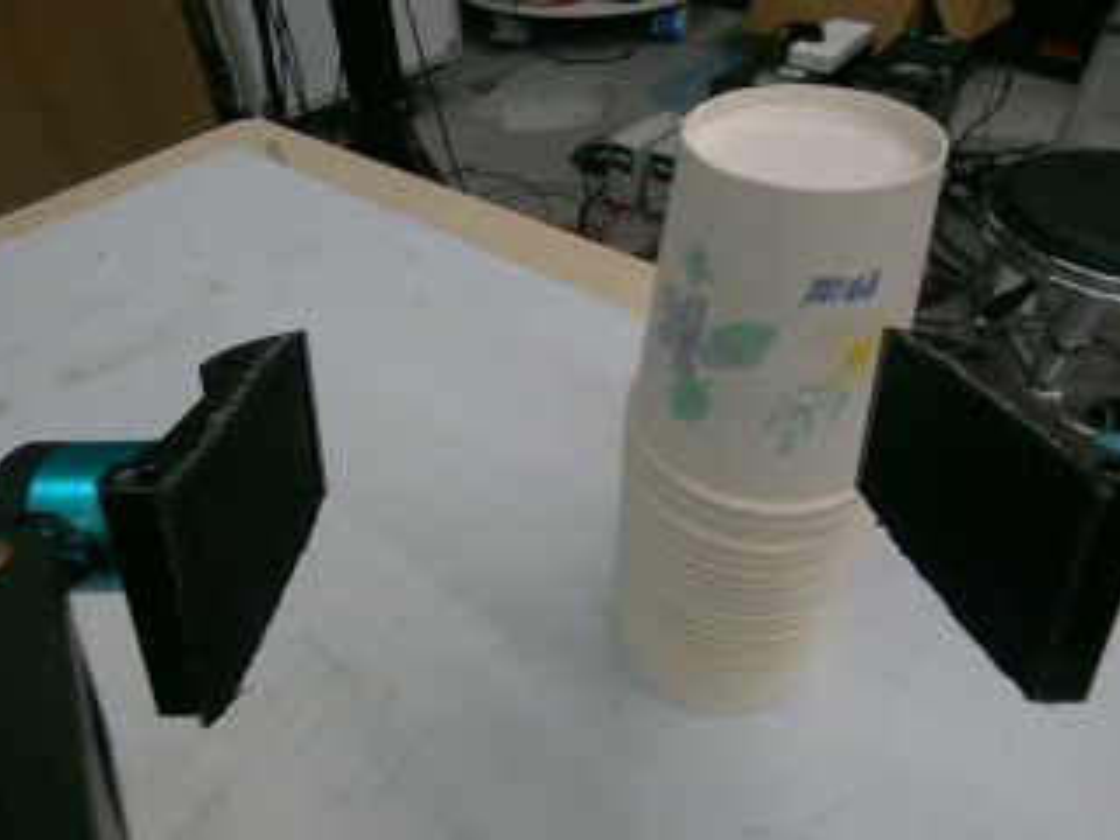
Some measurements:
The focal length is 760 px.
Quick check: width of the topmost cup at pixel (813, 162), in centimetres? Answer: 5.4 centimetres
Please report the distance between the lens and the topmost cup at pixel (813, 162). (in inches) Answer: 6.2 inches
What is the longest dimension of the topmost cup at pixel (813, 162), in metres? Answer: 0.099 metres
